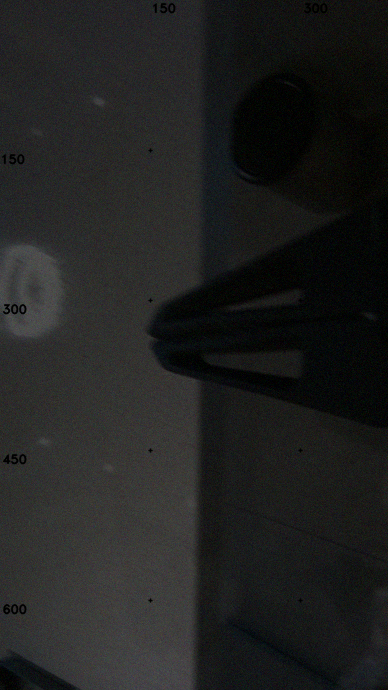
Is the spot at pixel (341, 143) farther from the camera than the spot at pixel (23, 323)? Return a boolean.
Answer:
true
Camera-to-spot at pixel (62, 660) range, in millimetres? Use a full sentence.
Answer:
The z-distance from the camera to the spot at pixel (62, 660) is 506 mm.
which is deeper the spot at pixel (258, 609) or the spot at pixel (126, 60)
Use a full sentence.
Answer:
Of the two, the spot at pixel (258, 609) and the spot at pixel (126, 60), the farther is the spot at pixel (258, 609).
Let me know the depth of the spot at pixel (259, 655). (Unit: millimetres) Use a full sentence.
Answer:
From the lens, the spot at pixel (259, 655) is about 1136 mm away.
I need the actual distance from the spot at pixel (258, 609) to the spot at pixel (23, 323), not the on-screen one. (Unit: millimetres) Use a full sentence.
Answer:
The estimated distance from the spot at pixel (23, 323) to the spot at pixel (258, 609) is 1198 mm.
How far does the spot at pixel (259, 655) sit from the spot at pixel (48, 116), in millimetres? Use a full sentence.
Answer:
Between the spot at pixel (48, 116) and the spot at pixel (259, 655), the distance is 1328 mm.
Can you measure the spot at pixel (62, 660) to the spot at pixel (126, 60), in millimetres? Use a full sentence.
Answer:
The actual distance between the spot at pixel (62, 660) and the spot at pixel (126, 60) is close to 653 mm.
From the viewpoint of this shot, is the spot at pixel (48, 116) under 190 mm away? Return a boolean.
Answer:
false
